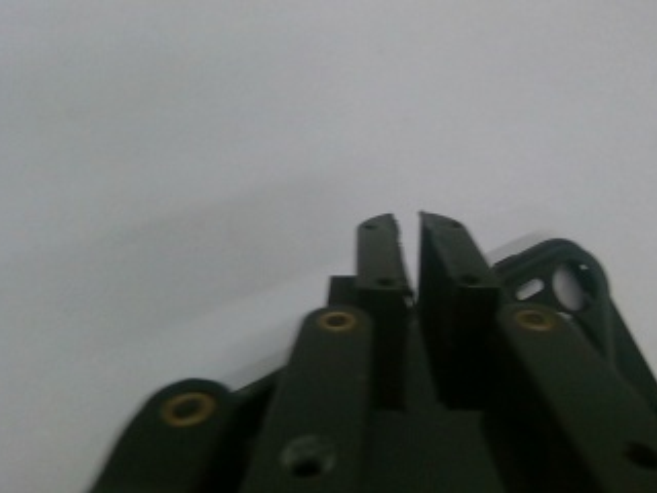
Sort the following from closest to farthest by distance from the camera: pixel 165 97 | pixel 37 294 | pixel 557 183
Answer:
1. pixel 37 294
2. pixel 165 97
3. pixel 557 183

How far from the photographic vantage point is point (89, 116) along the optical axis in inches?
5.78

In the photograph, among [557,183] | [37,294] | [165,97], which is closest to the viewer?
[37,294]

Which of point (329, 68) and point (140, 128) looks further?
point (329, 68)

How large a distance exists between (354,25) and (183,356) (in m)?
0.140

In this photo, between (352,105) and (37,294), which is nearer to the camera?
(37,294)

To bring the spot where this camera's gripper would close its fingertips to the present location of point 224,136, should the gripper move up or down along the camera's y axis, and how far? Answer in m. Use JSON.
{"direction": "up", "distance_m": 0.039}

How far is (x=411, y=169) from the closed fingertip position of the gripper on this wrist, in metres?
0.065

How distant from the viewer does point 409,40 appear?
183 mm

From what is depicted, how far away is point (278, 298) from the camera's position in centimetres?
14.2

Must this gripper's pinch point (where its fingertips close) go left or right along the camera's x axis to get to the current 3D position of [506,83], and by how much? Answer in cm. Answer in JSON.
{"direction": "right", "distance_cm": 5.9}

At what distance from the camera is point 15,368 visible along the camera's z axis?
0.403 feet

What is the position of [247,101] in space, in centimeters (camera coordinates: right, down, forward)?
(-2.8, -5.1, 16.0)

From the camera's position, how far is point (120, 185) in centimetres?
14.2

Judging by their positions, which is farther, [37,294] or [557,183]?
[557,183]

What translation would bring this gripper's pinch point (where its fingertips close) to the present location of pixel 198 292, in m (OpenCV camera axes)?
(-0.057, 0.012, 0.027)

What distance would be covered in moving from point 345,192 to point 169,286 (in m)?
0.065

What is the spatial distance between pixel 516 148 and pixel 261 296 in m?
0.119

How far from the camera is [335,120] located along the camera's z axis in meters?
0.165

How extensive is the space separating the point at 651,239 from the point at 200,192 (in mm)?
184

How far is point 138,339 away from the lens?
13.1 cm

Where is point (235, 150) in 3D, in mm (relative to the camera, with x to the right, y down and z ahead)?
(-31, -32, 153)

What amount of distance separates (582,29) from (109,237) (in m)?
0.227

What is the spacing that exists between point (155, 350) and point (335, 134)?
0.093m

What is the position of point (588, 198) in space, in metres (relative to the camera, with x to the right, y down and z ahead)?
(0.110, -0.020, 0.180)

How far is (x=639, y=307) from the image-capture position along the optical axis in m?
0.170

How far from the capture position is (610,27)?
213 millimetres
